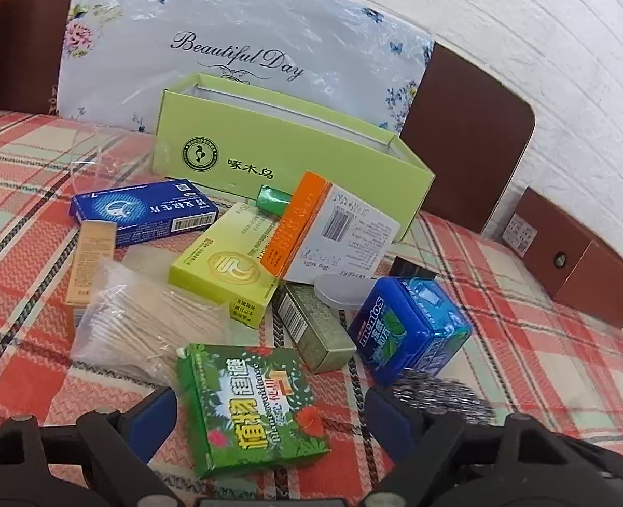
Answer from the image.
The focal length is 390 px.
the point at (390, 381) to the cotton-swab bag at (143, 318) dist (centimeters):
15.1
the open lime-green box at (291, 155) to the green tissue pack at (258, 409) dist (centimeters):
25.8
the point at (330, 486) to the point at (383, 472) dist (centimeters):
3.4
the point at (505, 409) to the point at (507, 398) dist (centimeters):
1.4
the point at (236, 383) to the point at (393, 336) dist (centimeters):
10.3
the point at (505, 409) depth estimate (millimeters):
264
